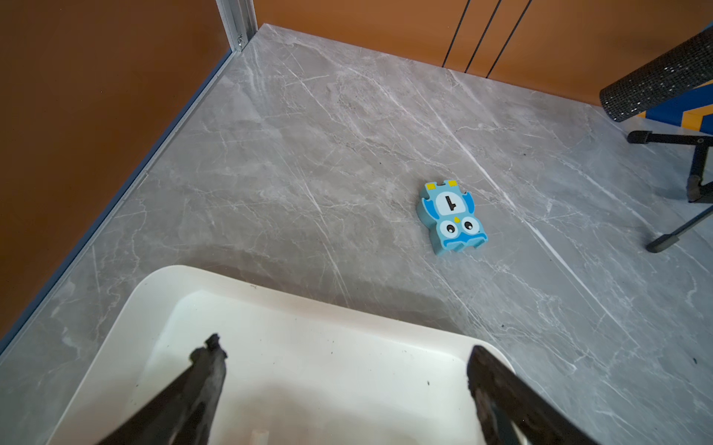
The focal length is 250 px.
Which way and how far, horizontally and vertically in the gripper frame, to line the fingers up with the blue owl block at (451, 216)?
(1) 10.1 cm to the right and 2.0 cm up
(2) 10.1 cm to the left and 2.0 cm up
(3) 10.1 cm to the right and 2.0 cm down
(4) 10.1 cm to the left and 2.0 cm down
3
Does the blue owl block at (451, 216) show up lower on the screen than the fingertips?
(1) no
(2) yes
1
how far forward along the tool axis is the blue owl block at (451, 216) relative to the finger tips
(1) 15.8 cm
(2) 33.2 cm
1
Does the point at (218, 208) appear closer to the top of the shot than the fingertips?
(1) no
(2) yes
2
